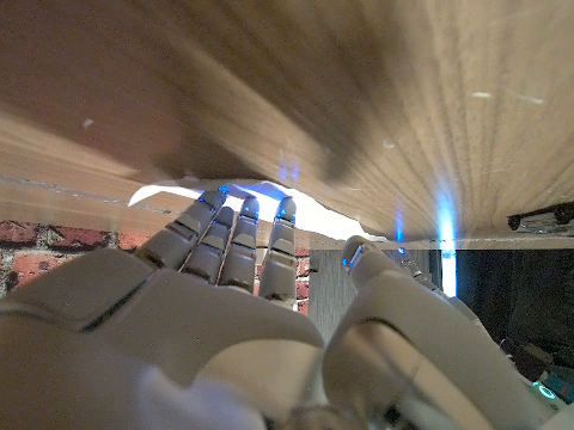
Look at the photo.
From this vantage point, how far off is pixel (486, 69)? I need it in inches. approximately 3.5 inches
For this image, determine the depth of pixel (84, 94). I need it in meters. approximately 0.089 meters
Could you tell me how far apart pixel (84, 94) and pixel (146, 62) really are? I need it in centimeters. approximately 3.3 centimeters
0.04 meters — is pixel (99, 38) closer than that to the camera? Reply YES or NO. NO
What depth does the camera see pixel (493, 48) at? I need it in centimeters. approximately 8.1 centimeters
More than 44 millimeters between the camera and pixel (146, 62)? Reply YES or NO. YES
